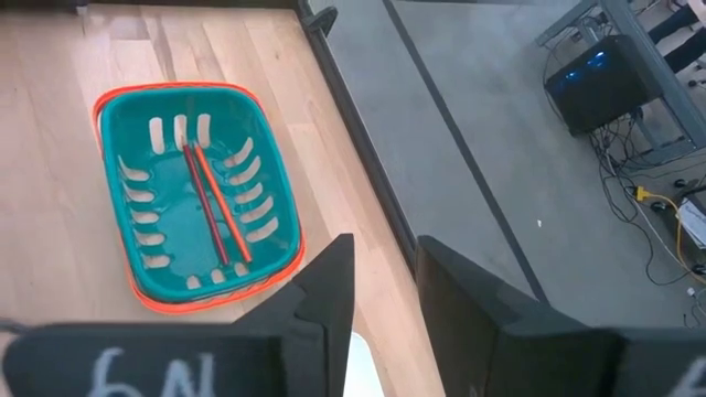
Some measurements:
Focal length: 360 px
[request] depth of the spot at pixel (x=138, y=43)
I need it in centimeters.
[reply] about 47.7 centimeters
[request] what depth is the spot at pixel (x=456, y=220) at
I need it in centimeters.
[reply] about 181.9 centimeters
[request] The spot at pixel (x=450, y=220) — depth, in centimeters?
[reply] about 180.5 centimeters
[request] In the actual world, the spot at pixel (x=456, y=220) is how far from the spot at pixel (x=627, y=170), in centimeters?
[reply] about 180.3 centimeters
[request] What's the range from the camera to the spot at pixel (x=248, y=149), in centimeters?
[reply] about 44.7 centimeters
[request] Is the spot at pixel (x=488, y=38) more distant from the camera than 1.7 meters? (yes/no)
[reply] yes
